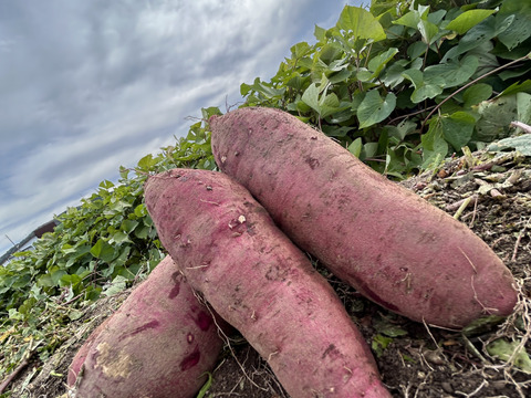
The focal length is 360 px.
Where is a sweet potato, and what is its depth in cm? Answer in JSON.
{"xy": [362, 220], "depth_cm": 21.3}
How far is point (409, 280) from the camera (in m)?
0.197
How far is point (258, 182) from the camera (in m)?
0.254
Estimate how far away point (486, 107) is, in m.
0.318
